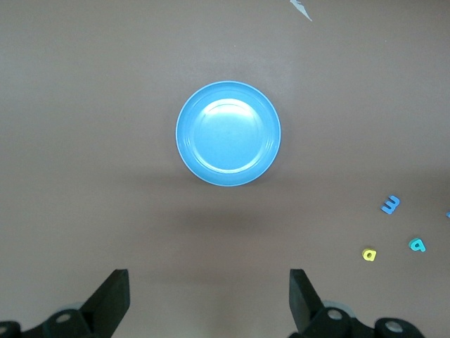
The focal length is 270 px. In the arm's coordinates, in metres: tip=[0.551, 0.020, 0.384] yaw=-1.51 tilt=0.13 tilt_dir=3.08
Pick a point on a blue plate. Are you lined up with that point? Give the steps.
Blue plate: at (228, 134)
Going straight down, the gripper lands at: (225, 162)
Error right in the picture: about 0.006 m
Error up in the picture: about 0.053 m
Picture right, in the arm's axes = (cos(yaw), sin(yaw)) = (cos(-1.51), sin(-1.51)) = (0.061, -0.998)
Picture up, in the arm's axes = (-sin(yaw), cos(yaw)) = (0.998, 0.061)
Move = error right * picture right + error up * picture up = 0.006 * (0.061, -0.998) + 0.053 * (0.998, 0.061) = (0.053, -0.003) m
Goal = tip + move = (0.551, 0.020) + (0.053, -0.003) = (0.604, 0.017) m
Length of the move = sqrt(0.053^2 + (-0.003)^2) = 0.053 m
Lined up (within 0.02 m)? 0.053 >= 0.02, so no
